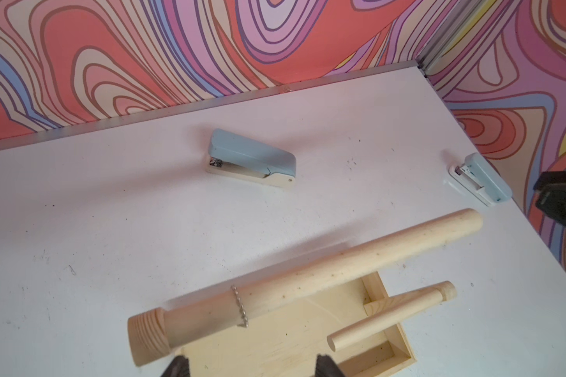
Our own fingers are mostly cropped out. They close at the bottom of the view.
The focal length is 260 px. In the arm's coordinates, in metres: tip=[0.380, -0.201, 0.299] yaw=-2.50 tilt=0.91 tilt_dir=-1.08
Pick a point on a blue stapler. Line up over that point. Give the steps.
Blue stapler: at (242, 158)
Spot straight below the gripper: (212, 356)
Offset right in the picture ≈ 0.030 m
Offset up in the picture ≈ 0.261 m
Picture right, in the arm's axes = (cos(yaw), sin(yaw)) = (cos(-2.50), sin(-2.50)) = (-0.801, -0.598)
Picture up, in the arm's axes = (-sin(yaw), cos(yaw)) = (0.598, -0.801)
Move = offset right × picture right + offset up × picture up = 0.030 × (-0.801, -0.598) + 0.261 × (0.598, -0.801) = (0.132, -0.227) m
New position = tip + move = (0.380, -0.201) + (0.132, -0.227) = (0.512, -0.428) m
Distance to move = √(0.132² + (-0.227)²) = 0.263 m
Lined up to begin with (within 0.02 m)? 0.263 ≥ 0.02, so no
